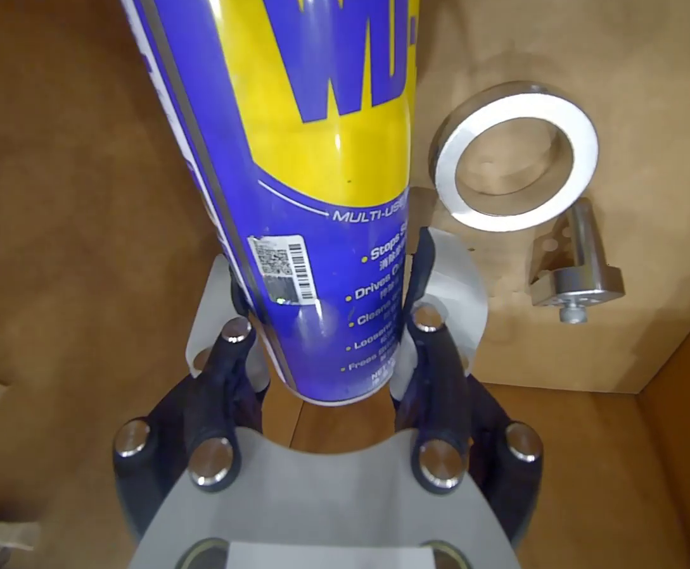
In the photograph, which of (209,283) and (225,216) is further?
(209,283)

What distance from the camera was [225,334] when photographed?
0.084 m

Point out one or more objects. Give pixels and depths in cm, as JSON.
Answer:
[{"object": "blue-yellow spray can", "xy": [298, 185], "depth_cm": 5.7}]

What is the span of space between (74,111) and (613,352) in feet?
0.846

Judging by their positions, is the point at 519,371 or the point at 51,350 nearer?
the point at 51,350

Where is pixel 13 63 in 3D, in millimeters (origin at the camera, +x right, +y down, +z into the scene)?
(-80, -53, 58)

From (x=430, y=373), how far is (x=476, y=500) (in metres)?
0.026

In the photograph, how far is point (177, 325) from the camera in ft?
0.375

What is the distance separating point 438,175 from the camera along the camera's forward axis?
105mm

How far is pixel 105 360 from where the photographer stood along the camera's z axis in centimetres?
8.9

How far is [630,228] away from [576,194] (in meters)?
0.036

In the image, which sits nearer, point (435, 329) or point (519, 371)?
point (435, 329)

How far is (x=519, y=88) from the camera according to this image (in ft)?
0.275

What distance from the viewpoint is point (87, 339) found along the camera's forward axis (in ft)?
0.273

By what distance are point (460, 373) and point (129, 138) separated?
0.121 metres

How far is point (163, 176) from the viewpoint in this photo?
0.103 metres

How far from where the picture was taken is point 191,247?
0.119m

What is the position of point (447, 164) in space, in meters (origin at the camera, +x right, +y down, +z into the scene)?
(0.035, -0.042, 0.102)
